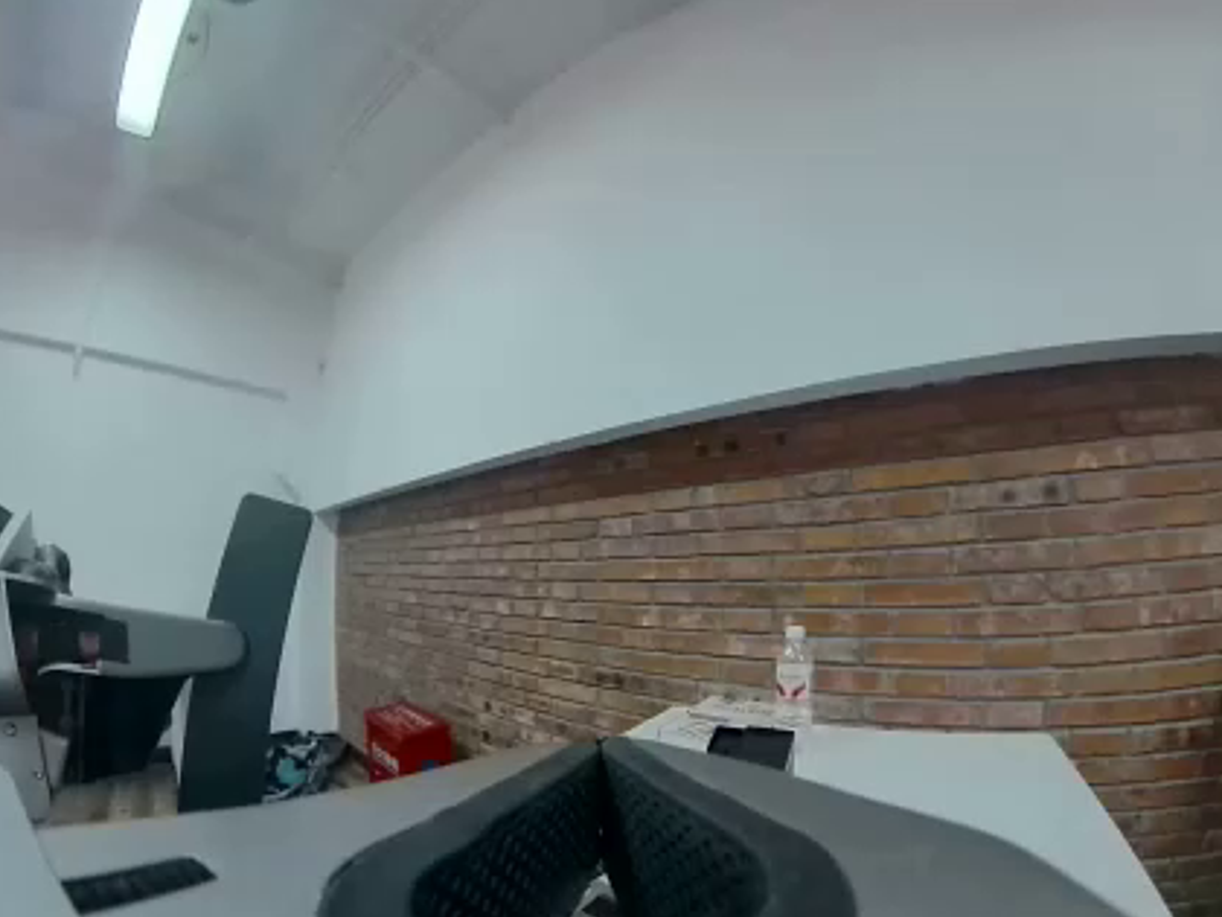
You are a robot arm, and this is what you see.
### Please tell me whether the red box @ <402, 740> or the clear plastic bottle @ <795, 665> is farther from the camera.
The red box.

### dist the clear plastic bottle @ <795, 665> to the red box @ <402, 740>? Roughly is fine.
1299 millimetres.

